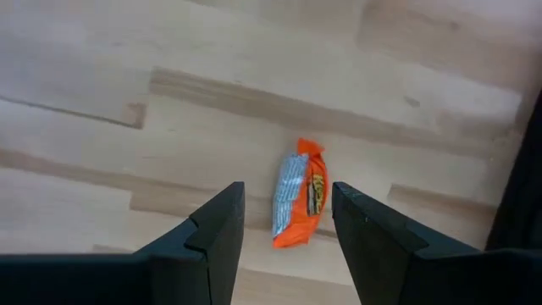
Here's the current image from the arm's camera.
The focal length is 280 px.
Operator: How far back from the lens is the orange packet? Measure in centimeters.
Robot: 18.6 centimeters
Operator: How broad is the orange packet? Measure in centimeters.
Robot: 3.7 centimeters
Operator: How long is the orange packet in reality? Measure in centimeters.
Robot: 7.4 centimeters
